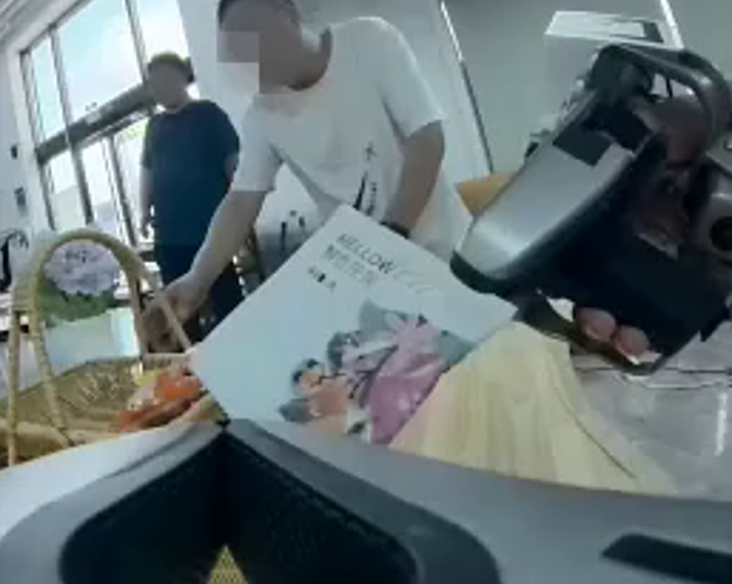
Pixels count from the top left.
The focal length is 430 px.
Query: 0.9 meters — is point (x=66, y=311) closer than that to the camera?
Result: Yes.
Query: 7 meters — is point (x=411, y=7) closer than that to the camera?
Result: Yes.
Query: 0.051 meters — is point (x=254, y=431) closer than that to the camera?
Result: No.
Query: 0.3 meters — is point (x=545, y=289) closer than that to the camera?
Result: Yes.
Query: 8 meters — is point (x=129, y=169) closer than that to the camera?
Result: Yes.
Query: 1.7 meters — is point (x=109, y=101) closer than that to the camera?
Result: No.
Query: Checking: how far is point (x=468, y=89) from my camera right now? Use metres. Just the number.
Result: 3.30
